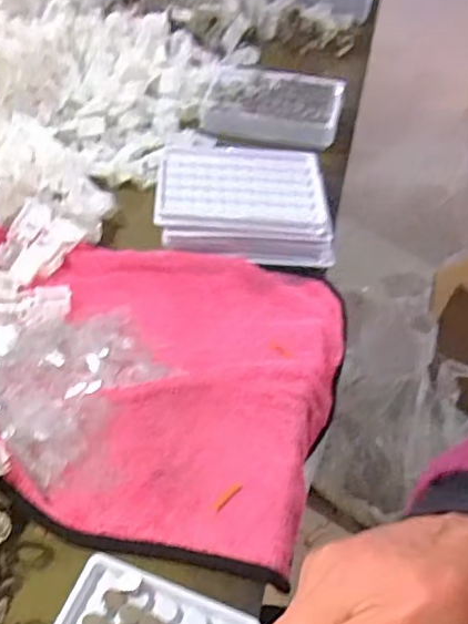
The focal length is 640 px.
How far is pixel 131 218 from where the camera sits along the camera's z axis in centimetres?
58.8

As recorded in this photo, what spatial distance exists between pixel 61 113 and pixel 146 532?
45.9 centimetres

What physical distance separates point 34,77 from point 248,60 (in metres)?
0.280

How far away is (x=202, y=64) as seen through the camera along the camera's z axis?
78.3 centimetres

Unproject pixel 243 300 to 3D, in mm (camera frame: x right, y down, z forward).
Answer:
(4, -4, 501)

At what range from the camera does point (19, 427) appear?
0.378 m

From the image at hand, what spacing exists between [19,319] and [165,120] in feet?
1.030

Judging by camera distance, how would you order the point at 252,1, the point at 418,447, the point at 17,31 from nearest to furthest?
1. the point at 17,31
2. the point at 252,1
3. the point at 418,447

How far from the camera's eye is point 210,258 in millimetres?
526

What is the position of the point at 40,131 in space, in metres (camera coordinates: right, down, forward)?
(-0.177, -0.157, 0.599)

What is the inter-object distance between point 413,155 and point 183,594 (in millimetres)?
1877

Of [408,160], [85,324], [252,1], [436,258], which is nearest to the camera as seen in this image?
[85,324]

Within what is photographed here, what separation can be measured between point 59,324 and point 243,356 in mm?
132

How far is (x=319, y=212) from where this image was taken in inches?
21.21

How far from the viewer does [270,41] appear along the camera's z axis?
2.889 ft

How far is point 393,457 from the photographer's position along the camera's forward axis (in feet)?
3.754

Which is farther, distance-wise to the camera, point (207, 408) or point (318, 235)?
point (318, 235)

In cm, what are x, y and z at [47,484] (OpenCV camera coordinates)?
(-11.0, 10.2, 35.5)

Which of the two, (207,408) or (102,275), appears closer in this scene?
(207,408)

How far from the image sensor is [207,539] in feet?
1.129

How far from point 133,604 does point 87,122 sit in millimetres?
486

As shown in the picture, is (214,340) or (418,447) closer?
(214,340)

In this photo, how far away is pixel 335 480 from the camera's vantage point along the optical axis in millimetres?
1170
